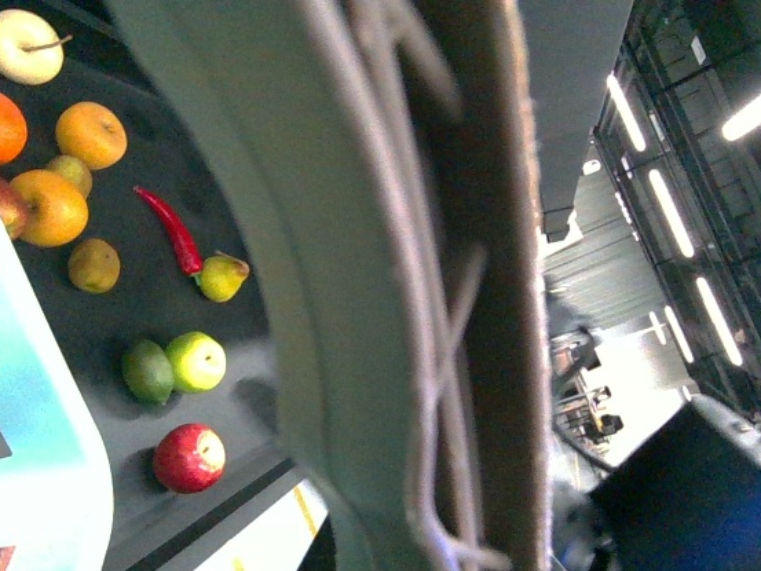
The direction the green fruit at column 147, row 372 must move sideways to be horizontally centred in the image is right.
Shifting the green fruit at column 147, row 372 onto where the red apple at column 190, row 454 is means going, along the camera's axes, 2.1 inches to the right, 3.5 inches down and 0.6 inches back.
